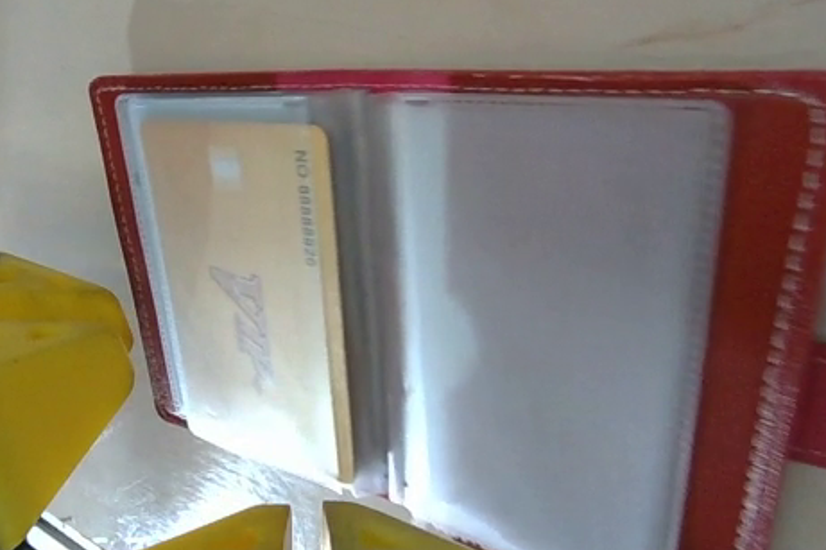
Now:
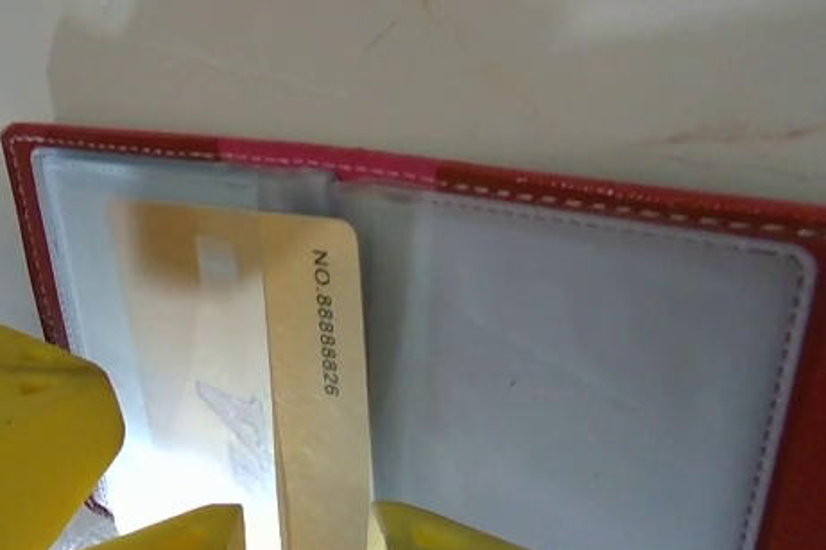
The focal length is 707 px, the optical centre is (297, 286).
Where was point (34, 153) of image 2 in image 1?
[118, 99]
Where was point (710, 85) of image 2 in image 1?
out of view
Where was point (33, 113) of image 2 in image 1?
[116, 69]
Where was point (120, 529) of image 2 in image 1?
[192, 434]
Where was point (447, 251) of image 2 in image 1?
[468, 152]
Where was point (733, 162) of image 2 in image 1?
[690, 54]
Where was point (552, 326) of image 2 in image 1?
[555, 207]
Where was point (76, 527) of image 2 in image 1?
[149, 446]
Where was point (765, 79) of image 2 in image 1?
out of view
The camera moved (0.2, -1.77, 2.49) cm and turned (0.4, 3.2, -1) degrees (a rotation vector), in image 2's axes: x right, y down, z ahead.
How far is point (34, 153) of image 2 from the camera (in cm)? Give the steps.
Same point in image 1: (118, 99)
Lens distortion: small
Corrected for the turn = (118, 99) rotated by (-0.4, -3.2, 1) degrees = (79, 98)
Disparity in y = 98 - 153 = -55 px
Pixels from centre = 98 - 286 = -188 px
Depth = (focal length * move down - pixels from centre * move ahead) / disparity = (707 * (-1.77) - (-188) * 2.49) / (-55) = (-1251.39 - (-468.12)) / (-55) = -783.27 / (-55) = 14.2 cm
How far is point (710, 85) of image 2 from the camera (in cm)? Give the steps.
Same point in image 1: out of view, so can't triangulate
Estimated depth: about 7.8 cm
